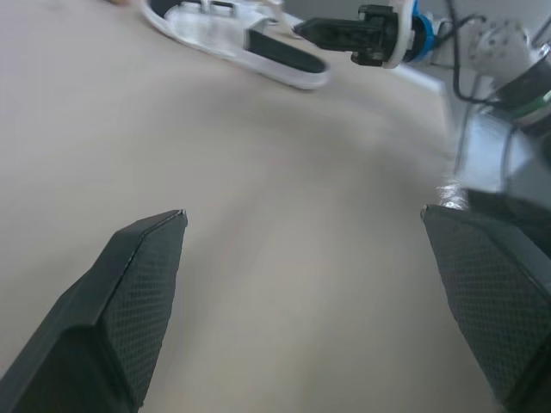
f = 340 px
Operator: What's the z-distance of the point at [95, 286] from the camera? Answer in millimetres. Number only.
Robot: 60
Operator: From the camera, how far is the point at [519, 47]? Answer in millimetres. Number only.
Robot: 312
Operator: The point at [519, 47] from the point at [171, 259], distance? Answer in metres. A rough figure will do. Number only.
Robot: 0.38
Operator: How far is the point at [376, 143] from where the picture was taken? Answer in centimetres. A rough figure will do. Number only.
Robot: 38
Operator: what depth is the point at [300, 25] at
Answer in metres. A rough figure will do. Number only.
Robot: 0.33
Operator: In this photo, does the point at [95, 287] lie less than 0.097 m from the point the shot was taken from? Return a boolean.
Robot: true
